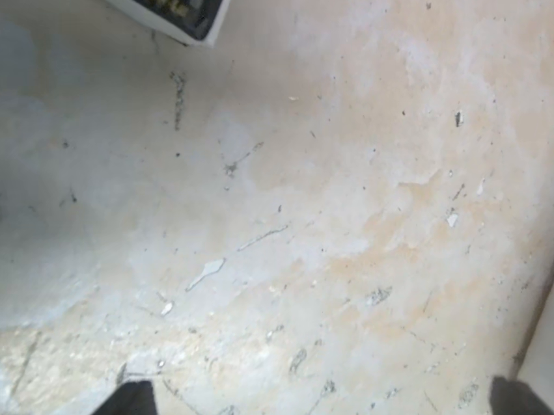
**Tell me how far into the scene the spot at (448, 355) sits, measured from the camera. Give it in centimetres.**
Approximately 22.6cm.

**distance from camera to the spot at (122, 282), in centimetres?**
Approximately 14.4cm.

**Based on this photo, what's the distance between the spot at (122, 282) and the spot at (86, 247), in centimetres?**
That's roughly 1.5cm.

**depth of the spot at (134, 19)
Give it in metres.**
It's about 0.127m away.

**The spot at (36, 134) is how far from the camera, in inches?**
The depth is 4.9in.

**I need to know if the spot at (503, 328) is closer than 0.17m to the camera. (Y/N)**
N

